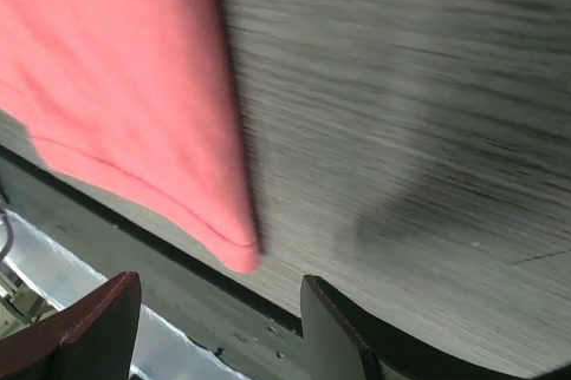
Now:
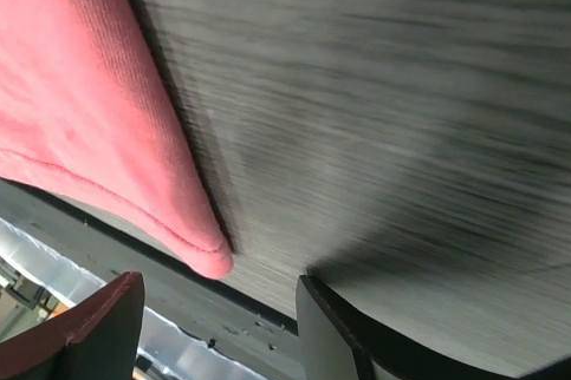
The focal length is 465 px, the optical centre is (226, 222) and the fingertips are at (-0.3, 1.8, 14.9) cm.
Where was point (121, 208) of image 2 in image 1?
[163, 204]
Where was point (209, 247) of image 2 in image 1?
[244, 241]
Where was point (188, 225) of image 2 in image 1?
[228, 219]
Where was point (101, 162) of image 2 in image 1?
[155, 159]
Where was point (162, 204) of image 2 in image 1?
[207, 200]
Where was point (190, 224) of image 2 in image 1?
[231, 219]
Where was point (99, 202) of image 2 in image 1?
[143, 198]
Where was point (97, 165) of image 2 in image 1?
[151, 162]
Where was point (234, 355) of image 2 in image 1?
[239, 366]
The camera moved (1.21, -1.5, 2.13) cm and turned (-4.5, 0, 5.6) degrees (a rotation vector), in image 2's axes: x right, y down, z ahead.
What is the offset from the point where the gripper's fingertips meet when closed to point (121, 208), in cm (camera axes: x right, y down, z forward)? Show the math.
Same point in image 1: (163, 204)
Lens distortion: small
With the camera's turn undone = (163, 204) rotated by (4.5, 0, -5.6) degrees = (159, 174)
Parallax in x = 159 - 121 = 38 px
Pixels from centre = 159 - 226 = -67 px
Depth = (focal length · move right - pixels from centre · move ahead) / parallax = (465 · 1.21 - (-67) · 2.13) / 38 = (562.65 - (-142.71)) / 38 = 705.36 / 38 = 18.6 cm
Right of the camera = (x - centre x) · depth / focal length = (121 - 226) · 18.6 / 465 = -4.2 cm
Down from the camera = (y - centre y) · depth / focal length = (208 - 222) · 18.6 / 465 = -0.6 cm
From the fingertips = (right, down, depth) - fingertips = (-4.2, -0.6, 18.6) - (-0.3, 1.8, 14.9) = (-3.9, -2.4, 3.7) cm
Would the fingertips close on that exact spot? no
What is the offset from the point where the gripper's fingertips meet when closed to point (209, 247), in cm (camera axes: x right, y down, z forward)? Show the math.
Same point in image 1: (244, 241)
Lens distortion: small
With the camera's turn undone = (244, 241) rotated by (4.5, 0, -5.6) degrees = (244, 203)
Parallax in y = 203 - 247 = -44 px
Pixels from centre = 203 - 222 = -19 px
Depth = (focal length · move down - pixels from centre · move ahead) / parallax = (465 · (-1.5) - (-19) · 2.13) / (-44) = (-697.5 - (-40.47)) / (-44) = -657.03 / (-44) = 14.9 cm
Right of the camera = (x - centre x) · depth / focal length = (209 - 226) · 14.9 / 465 = -0.5 cm
Down from the camera = (y - centre y) · depth / focal length = (247 - 222) · 14.9 / 465 = 0.8 cm
From the fingertips = (right, down, depth) - fingertips = (-0.5, 0.8, 14.9) - (-0.3, 1.8, 14.9) = (-0.2, -1.0, 0.0) cm
Would the fingertips close on that exact spot? maybe
